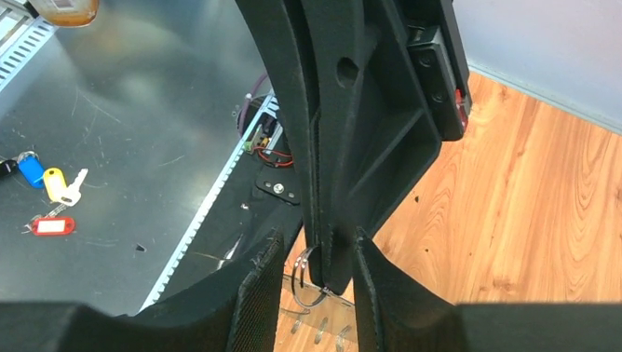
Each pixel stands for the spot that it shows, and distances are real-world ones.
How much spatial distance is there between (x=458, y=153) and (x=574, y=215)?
0.20 metres

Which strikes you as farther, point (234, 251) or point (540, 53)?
point (540, 53)

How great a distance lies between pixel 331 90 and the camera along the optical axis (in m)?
0.14

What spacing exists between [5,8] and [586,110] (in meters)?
0.95

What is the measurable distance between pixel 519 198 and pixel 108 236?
0.57 meters

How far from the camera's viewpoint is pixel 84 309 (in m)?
0.04

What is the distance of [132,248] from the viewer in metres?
0.52

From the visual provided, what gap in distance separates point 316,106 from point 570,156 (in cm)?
61.6

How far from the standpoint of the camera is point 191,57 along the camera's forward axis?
629 millimetres

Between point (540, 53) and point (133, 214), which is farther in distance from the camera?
point (540, 53)

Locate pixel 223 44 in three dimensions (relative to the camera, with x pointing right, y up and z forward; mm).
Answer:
(-136, 207, 642)

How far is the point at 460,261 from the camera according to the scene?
0.54 m

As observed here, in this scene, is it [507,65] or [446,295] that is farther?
[507,65]

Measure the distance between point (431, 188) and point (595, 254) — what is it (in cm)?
25.6

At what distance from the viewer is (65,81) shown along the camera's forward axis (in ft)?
1.97

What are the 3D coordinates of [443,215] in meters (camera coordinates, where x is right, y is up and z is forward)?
(0.190, -0.056, 0.560)

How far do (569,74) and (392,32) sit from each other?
654 millimetres

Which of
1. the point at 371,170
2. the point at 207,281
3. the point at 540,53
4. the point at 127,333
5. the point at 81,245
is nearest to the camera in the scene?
the point at 127,333

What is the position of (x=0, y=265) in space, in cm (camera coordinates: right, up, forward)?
(-37.6, -10.9, 50.1)

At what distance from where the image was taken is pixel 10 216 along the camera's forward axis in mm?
524

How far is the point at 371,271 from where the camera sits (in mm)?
99

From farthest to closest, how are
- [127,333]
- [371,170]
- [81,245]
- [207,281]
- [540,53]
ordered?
[540,53], [81,245], [371,170], [207,281], [127,333]

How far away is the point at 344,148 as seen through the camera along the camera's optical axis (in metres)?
0.14
